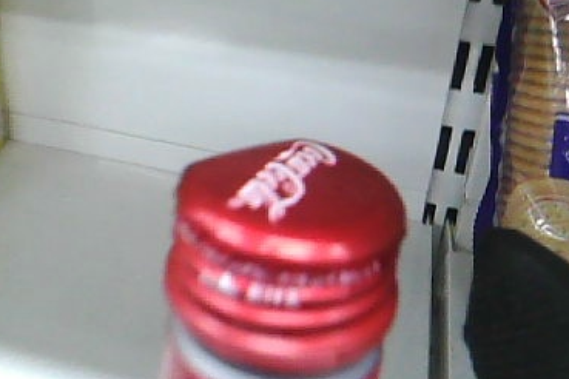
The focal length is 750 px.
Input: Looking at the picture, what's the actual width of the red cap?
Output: 1.0in
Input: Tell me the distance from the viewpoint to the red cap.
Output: 3.4in
